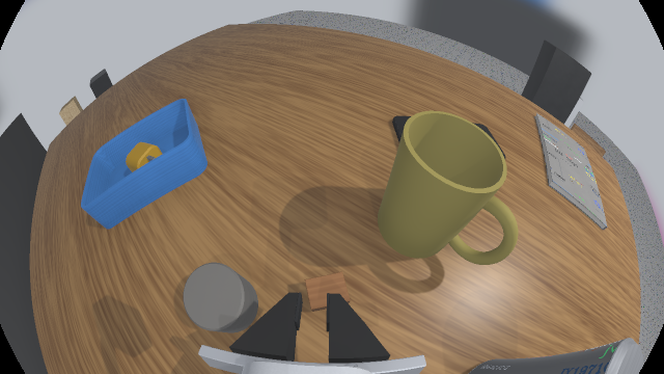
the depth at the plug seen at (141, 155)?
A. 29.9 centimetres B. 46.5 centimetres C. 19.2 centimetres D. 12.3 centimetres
C.
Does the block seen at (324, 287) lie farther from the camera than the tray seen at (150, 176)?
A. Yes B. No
B.
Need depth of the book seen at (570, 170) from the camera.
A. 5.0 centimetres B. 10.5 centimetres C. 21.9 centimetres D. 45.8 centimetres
C.
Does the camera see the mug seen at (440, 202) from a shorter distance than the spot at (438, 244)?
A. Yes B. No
A.
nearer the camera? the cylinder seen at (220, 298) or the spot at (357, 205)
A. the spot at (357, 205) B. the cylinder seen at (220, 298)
B.
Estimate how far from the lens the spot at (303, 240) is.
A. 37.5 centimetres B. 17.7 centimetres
B.
